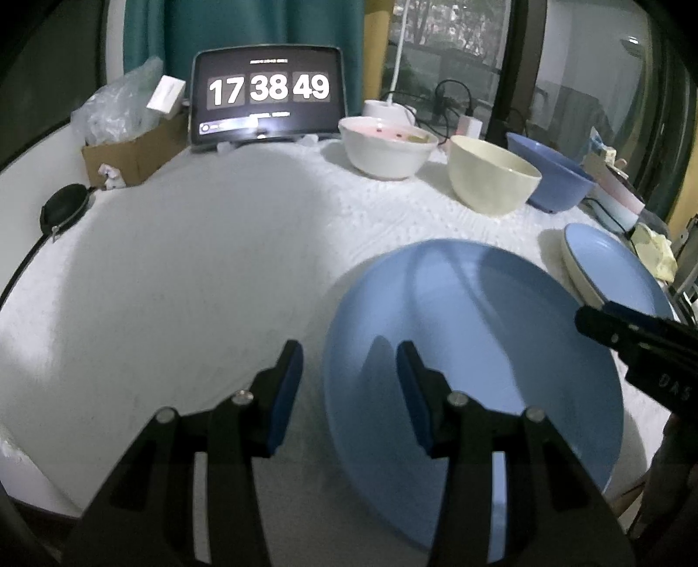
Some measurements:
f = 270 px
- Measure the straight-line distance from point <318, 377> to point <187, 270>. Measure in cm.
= 12.0
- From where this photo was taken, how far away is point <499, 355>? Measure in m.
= 0.137
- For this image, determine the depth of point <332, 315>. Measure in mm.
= 153
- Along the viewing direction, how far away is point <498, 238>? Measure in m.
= 0.236
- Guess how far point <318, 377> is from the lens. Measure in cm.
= 12.7
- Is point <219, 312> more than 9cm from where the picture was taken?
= yep
